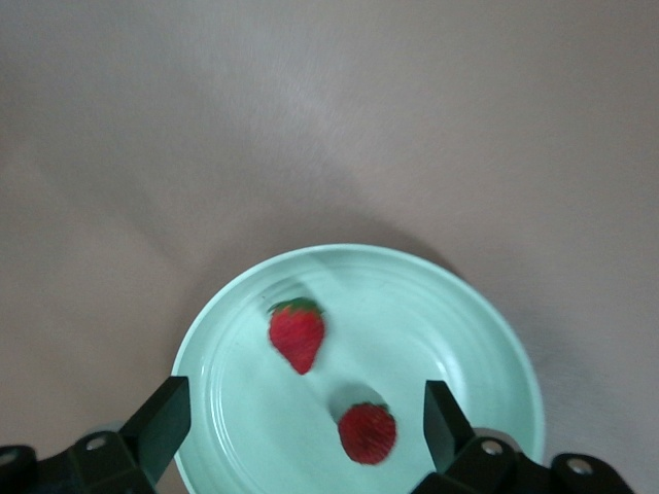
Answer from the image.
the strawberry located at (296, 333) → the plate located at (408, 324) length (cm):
6
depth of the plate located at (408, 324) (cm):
22
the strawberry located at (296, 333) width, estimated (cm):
3
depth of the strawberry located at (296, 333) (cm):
22
